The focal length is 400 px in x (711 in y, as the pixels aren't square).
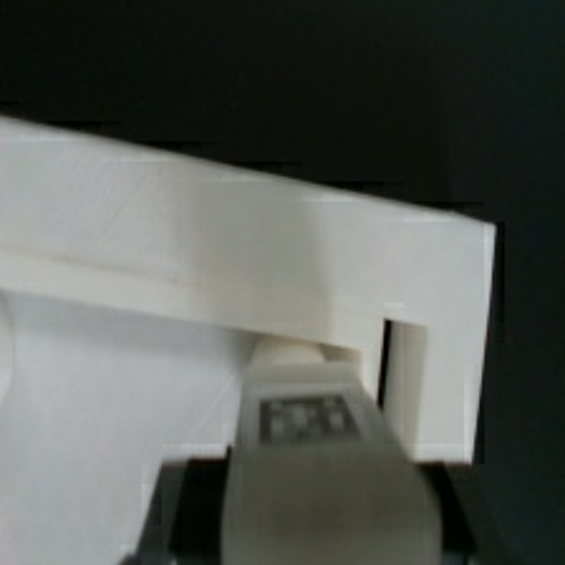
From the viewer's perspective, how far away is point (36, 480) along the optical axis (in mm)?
144

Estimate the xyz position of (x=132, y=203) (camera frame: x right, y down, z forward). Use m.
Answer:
(-0.043, -0.012, 0.112)

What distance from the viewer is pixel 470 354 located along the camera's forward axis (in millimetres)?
128

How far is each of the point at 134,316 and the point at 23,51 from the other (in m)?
0.061

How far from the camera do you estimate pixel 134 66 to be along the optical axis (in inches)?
5.36

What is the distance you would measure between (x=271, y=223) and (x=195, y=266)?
0.023 m

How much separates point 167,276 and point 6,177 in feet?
0.147

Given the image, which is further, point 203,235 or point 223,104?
point 223,104

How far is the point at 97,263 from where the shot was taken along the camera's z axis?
0.113m

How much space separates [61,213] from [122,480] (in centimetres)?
6.4

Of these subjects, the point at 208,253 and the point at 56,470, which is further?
the point at 56,470

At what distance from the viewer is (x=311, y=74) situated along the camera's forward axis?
0.142 metres

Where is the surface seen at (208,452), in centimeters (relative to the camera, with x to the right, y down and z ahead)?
(-2.9, 3.7, 14.8)

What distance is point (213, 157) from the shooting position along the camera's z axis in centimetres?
14.1

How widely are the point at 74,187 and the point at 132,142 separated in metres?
0.032

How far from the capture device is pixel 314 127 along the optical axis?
0.471ft

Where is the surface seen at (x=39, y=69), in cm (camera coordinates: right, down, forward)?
(-8.3, -3.9, 13.4)

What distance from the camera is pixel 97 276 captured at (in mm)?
114

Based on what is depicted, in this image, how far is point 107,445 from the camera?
0.477ft

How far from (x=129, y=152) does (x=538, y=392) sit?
162 mm
